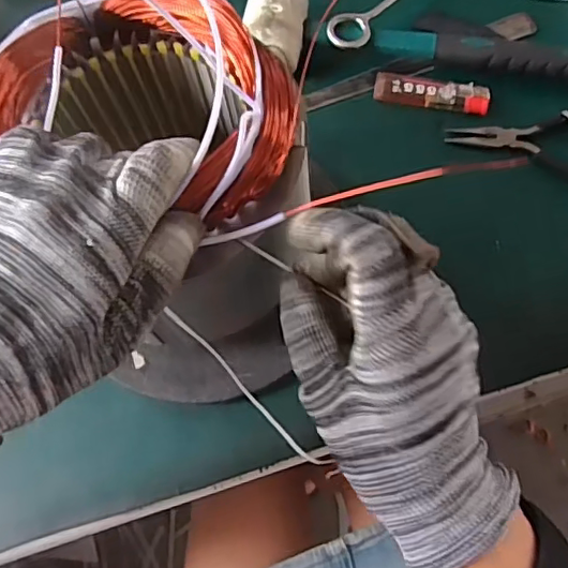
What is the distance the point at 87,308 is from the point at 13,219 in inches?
1.59

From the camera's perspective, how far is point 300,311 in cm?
25.8

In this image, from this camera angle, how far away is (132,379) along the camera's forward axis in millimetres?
387

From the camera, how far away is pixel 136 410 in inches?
15.12

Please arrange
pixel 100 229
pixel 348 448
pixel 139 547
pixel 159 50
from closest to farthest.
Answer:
pixel 100 229
pixel 348 448
pixel 159 50
pixel 139 547

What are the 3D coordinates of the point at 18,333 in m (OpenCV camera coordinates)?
(-0.087, 0.016, 0.206)

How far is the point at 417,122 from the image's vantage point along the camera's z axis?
0.451 meters

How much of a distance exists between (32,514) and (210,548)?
0.257 meters

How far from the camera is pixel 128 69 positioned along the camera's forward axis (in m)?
0.319

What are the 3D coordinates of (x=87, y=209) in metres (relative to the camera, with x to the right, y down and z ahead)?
(-0.070, -0.027, 0.217)

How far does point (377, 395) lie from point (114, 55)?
0.220m

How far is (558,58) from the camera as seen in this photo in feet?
1.413

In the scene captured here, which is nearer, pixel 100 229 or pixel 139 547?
pixel 100 229

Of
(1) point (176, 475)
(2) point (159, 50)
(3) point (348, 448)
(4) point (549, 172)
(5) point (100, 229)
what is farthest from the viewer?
(4) point (549, 172)

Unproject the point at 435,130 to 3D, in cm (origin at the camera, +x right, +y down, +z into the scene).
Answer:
(11.5, -11.7, 44.7)

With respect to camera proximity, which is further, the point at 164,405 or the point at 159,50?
the point at 164,405

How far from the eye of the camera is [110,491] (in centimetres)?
38.0

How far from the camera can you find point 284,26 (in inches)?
17.35

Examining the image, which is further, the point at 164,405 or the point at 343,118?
the point at 343,118

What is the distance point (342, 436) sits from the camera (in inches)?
9.63

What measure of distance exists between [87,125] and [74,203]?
0.410ft

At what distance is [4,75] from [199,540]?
18.53 inches

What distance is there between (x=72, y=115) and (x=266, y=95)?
0.374 feet
